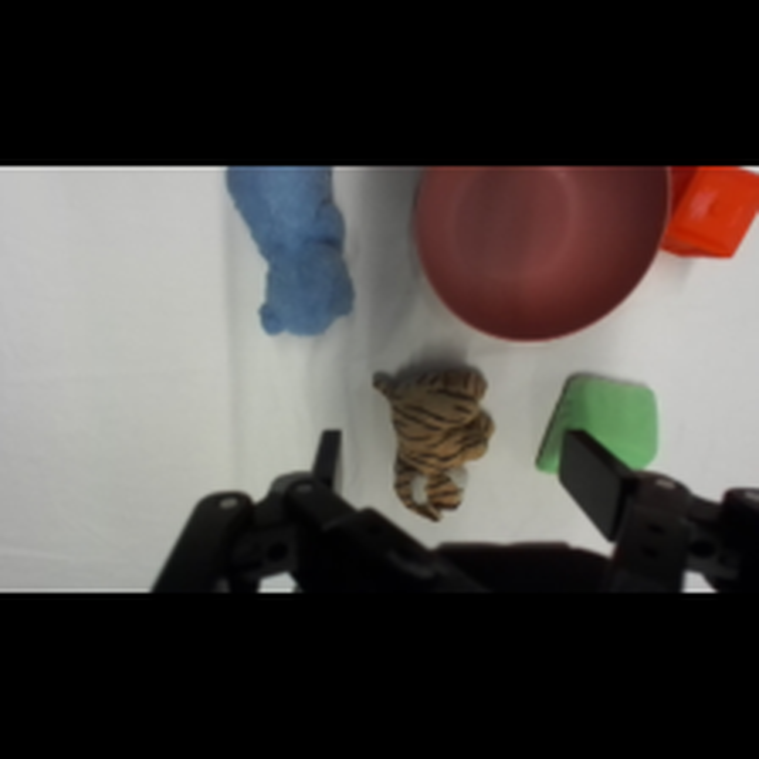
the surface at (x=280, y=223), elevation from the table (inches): 2
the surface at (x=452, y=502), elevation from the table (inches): 2
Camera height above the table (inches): 15
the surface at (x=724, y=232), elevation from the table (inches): 2
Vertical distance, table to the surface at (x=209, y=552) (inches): 12
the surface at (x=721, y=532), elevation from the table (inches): 11
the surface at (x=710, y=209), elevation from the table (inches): 2
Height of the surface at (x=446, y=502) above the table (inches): 2
